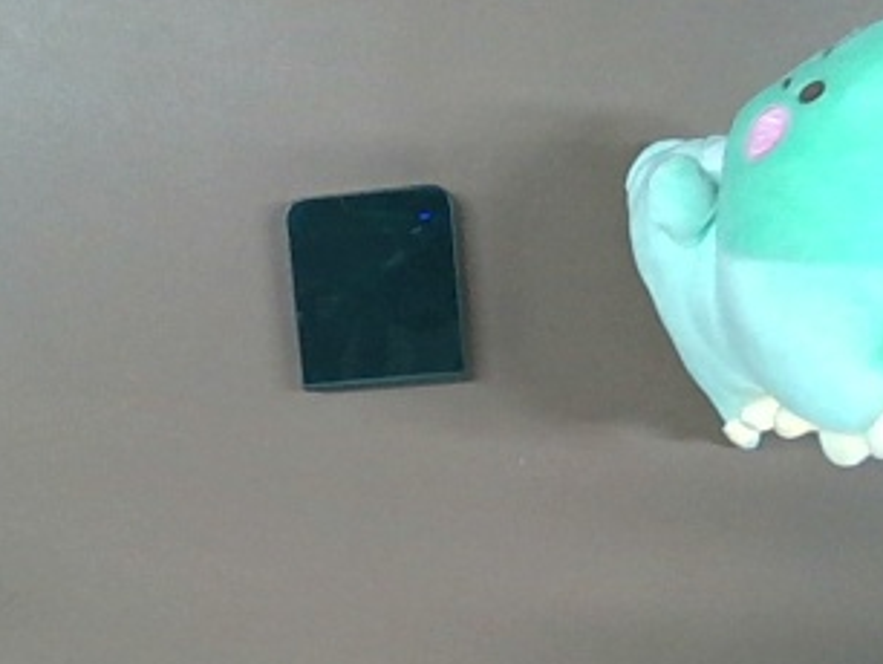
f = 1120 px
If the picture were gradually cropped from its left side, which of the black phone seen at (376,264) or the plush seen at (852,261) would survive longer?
the plush
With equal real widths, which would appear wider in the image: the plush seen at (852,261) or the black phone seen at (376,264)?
the plush
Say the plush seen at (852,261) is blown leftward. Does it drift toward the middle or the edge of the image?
the middle
